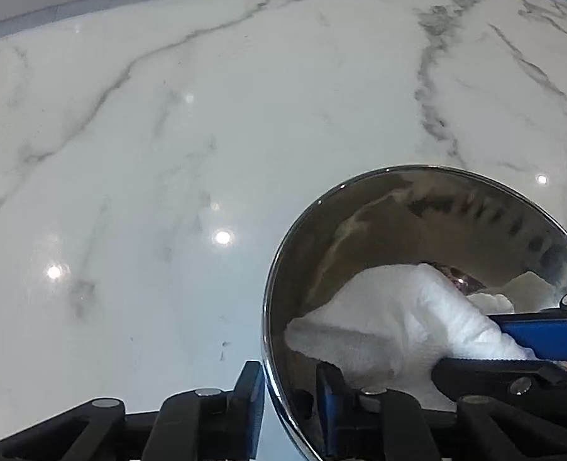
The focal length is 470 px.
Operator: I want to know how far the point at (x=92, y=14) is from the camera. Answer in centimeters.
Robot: 35.8 cm
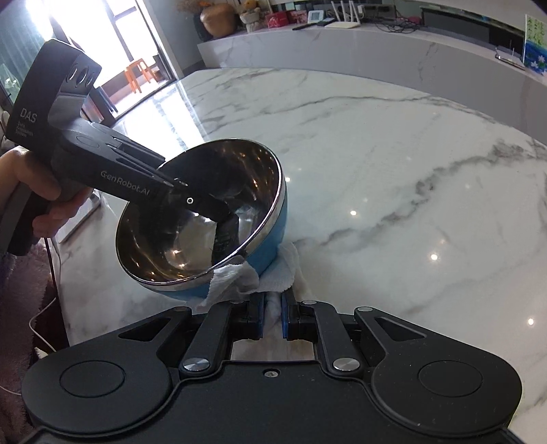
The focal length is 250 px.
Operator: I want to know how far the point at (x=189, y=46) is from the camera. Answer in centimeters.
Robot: 202.4 cm
